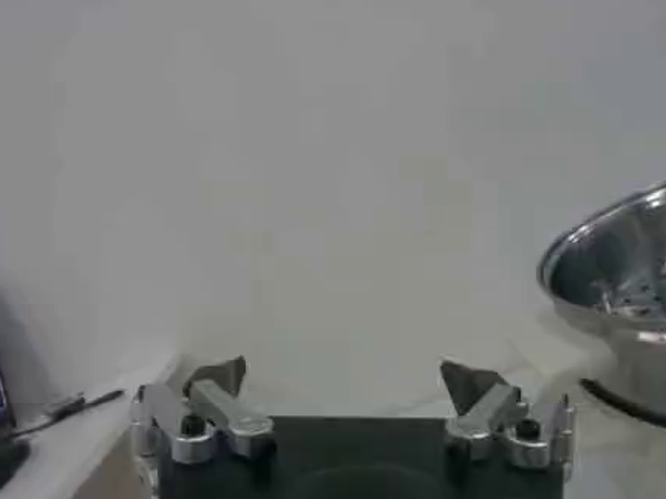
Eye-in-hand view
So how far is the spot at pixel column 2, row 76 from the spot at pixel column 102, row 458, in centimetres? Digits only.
56
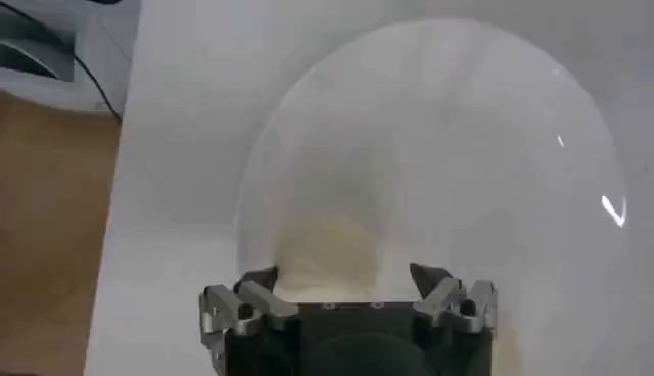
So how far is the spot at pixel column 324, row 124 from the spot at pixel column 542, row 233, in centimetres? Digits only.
20
